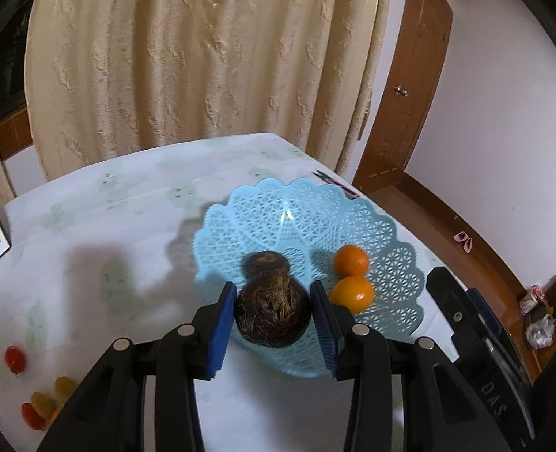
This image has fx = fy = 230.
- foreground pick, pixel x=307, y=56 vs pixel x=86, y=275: Pixel x=86, y=275
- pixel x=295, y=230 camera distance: 10.6 inches
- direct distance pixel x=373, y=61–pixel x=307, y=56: 12.4 inches
